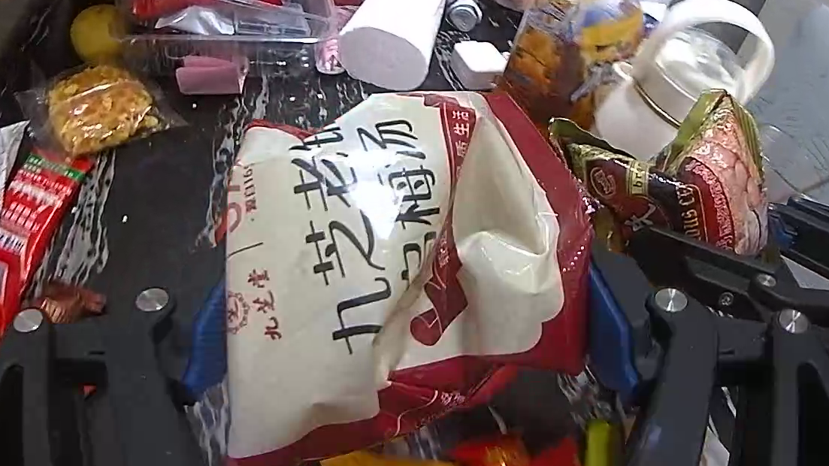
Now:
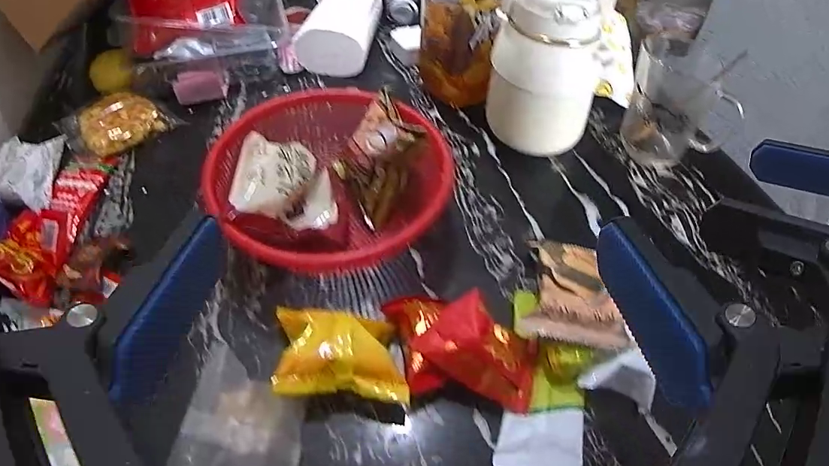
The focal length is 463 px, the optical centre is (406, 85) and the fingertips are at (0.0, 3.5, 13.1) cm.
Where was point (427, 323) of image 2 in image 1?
out of view
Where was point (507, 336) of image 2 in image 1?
out of view
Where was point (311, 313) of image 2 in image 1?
[364, 460]
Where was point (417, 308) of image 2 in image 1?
[499, 459]
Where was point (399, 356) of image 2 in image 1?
out of view
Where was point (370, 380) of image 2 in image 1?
out of view
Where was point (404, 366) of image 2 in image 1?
out of view
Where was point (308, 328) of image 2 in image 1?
out of view
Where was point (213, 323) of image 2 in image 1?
[220, 439]
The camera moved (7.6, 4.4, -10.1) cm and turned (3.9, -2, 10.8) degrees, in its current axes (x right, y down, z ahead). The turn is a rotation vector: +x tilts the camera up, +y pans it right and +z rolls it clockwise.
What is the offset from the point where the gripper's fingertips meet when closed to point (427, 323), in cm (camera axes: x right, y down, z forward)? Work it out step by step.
Match in image 1: out of view, so can't triangulate
Depth by eye ≈ 23.9 cm
Right of the camera ≈ 1.2 cm
Down from the camera ≈ 13.6 cm
Offset = (right, down, depth) − fingertips = (1.2, 13.6, 23.9) − (0.0, 3.5, 13.1) = (1.2, 10.1, 10.8) cm
Between the fingers? no
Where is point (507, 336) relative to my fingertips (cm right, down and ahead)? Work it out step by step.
Match in image 1: out of view, so can't triangulate
Depth by eye ≈ 23.0 cm
Right of the camera ≈ 5.7 cm
Down from the camera ≈ 14.2 cm
Offset = (right, down, depth) − fingertips = (5.7, 14.2, 23.0) − (0.0, 3.5, 13.1) = (5.7, 10.7, 9.9) cm
Between the fingers? no
